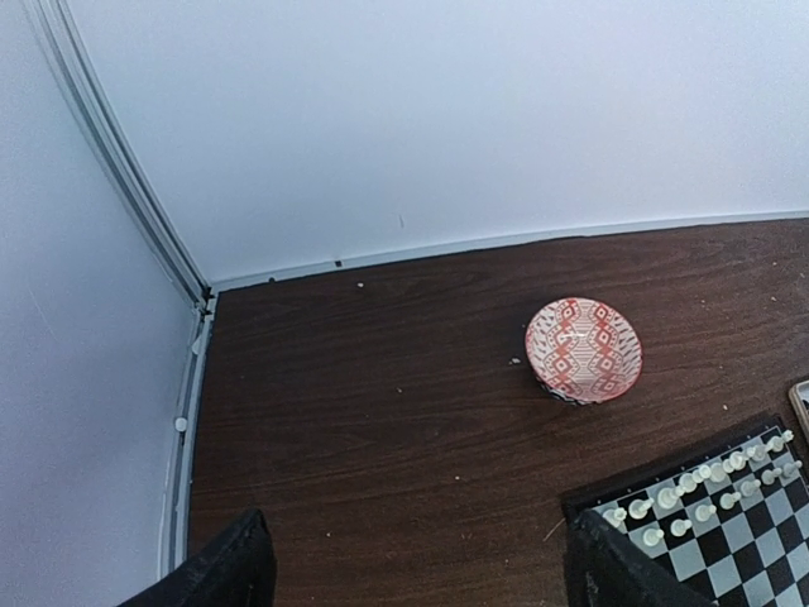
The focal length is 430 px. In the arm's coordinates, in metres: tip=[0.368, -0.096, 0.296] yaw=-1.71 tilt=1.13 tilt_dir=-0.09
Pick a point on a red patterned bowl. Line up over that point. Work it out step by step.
Red patterned bowl: at (583, 347)
Spot straight below the gripper: (447, 593)
Error right in the picture ≈ 0.153 m
Error up in the picture ≈ 0.236 m
Picture right, in the arm's axes = (cos(yaw), sin(yaw)) = (cos(-1.71), sin(-1.71)) = (-0.139, -0.990)
Picture up, in the arm's axes = (-sin(yaw), cos(yaw)) = (0.990, -0.139)
Move = error right * picture right + error up * picture up = 0.153 * (-0.139, -0.990) + 0.236 * (0.990, -0.139) = (0.212, -0.184) m
Target = tip + move = (0.368, -0.096) + (0.212, -0.184) = (0.580, -0.280) m
Length of the move = sqrt(0.212^2 + (-0.184)^2) = 0.281 m
Lined up before the move (within 0.02 m)? 0.281 >= 0.02, so no
